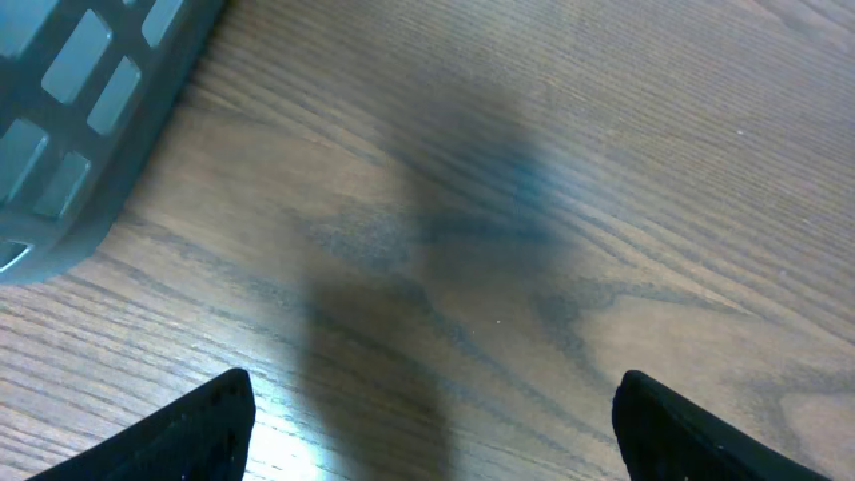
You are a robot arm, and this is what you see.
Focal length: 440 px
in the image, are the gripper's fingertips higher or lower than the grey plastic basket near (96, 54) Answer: lower
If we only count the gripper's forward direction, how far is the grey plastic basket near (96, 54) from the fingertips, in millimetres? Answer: 72 mm
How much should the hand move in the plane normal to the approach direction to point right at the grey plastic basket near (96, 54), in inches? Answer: 4.0 in left, 2.6 in up
